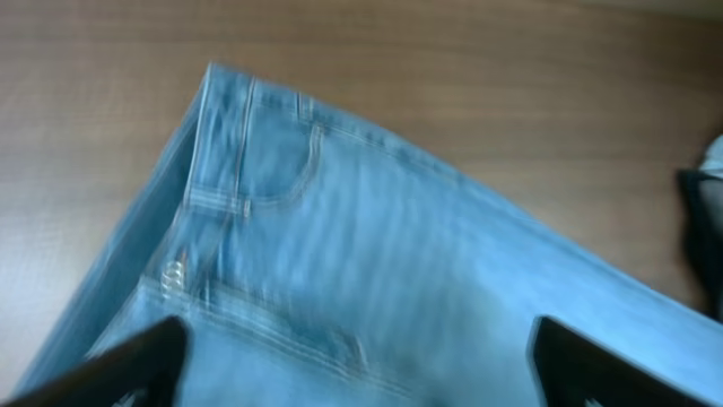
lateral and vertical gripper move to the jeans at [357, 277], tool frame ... Left: 4 mm / down: 131 mm
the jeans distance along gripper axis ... 196 mm
